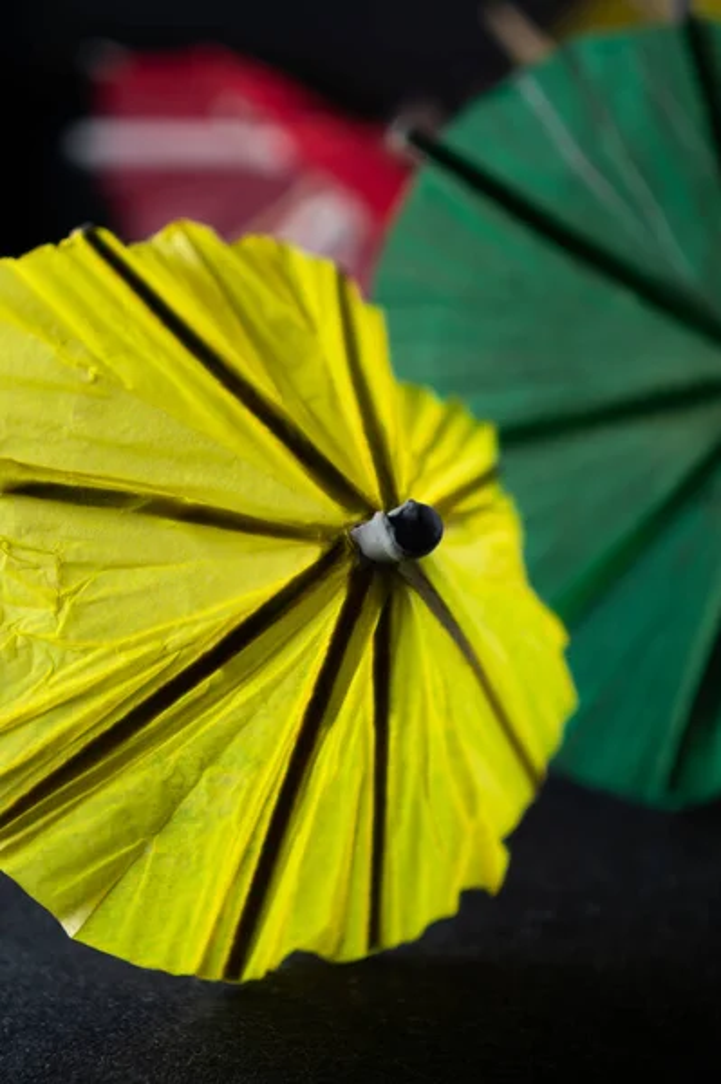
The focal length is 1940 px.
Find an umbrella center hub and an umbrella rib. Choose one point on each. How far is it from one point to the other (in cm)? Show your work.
Umbrella center hub: pixel (400, 533), depth ≈ 17.5 cm
Umbrella rib: pixel (297, 775), depth ≈ 17.9 cm
Offset across the image ≈ 2.4 cm
Depth offset = 17.9 - 17.5 = 0.4 cm
Straight-line distance = √(offset across the image² + depth offset²) = √(2.4² + 0.4²) = 2.4 cm
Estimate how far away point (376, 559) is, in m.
0.178
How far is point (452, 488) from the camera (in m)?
0.197
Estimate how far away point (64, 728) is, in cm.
17.0
